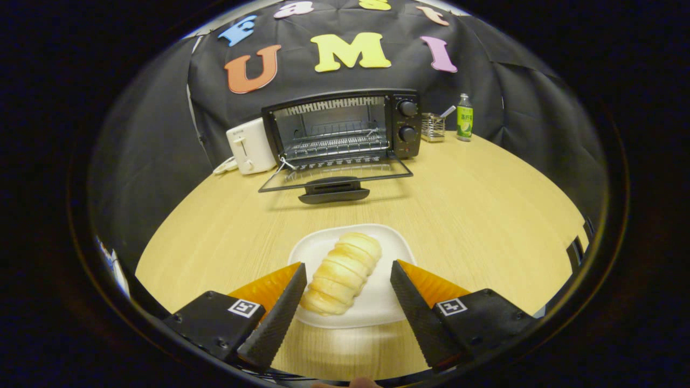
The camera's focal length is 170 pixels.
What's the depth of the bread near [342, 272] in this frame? Around 135 mm
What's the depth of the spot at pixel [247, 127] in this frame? Around 341 mm
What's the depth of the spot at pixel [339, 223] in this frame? Around 249 mm
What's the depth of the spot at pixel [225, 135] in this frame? Around 673 mm
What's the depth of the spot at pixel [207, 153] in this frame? Around 697 mm
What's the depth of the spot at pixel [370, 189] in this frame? Around 310 mm
